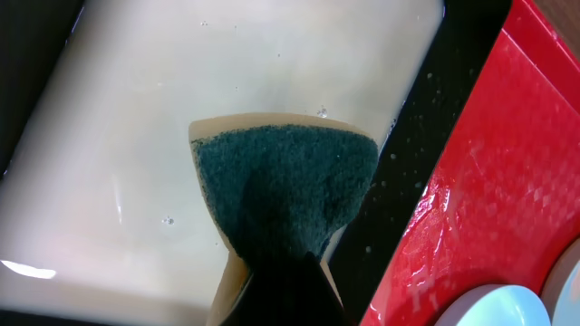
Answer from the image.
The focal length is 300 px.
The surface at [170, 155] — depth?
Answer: Roughly 0.144 m
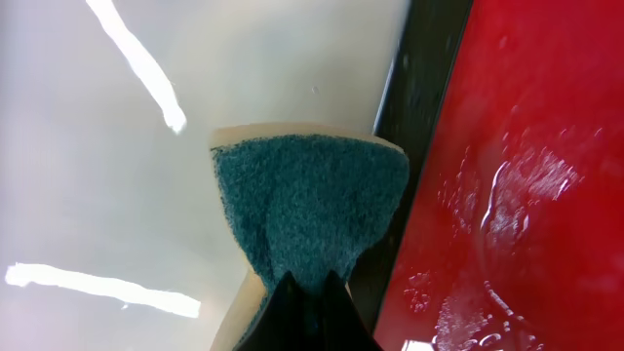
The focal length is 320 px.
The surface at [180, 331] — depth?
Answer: Roughly 0.153 m
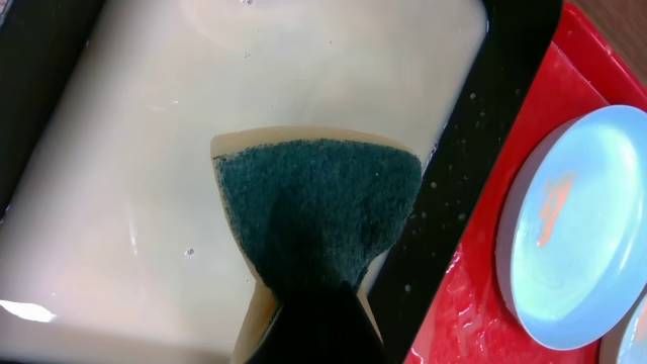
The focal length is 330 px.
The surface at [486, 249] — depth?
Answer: Roughly 0.227 m
